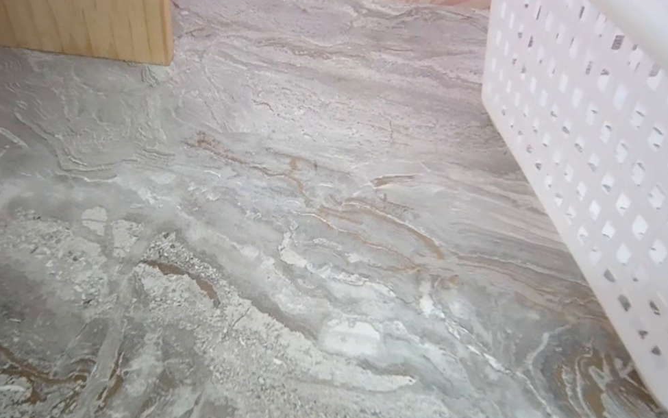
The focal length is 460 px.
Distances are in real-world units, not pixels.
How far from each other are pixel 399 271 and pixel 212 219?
0.087 metres

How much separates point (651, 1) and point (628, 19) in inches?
0.40

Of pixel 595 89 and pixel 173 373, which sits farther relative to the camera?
pixel 595 89

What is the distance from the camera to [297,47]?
327 millimetres

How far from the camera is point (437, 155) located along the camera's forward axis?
0.874 feet

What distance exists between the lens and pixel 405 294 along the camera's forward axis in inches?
7.81

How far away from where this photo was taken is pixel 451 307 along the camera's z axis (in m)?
0.198

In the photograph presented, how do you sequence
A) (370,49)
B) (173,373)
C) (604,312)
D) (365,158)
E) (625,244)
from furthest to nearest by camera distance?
1. (370,49)
2. (365,158)
3. (604,312)
4. (625,244)
5. (173,373)

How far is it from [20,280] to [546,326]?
0.215 metres

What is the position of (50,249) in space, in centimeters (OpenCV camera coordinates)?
(-12.2, 1.6, 18.1)

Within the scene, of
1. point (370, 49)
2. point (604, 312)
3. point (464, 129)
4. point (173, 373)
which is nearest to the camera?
point (173, 373)

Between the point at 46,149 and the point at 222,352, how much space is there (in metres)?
0.144

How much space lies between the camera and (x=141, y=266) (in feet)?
0.604

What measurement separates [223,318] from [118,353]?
0.040 meters

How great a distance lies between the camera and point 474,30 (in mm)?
382

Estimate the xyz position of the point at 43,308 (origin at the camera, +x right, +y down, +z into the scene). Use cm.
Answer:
(-11.3, 3.6, 16.3)

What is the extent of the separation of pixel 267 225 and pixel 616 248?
0.137m

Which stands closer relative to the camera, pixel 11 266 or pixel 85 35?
pixel 11 266

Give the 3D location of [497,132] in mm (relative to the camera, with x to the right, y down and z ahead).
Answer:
(94, -41, 295)

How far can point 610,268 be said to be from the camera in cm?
19.4

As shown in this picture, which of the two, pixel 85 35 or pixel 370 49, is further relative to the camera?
pixel 370 49

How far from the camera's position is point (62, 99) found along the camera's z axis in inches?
9.85

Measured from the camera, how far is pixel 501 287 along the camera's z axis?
0.691 ft
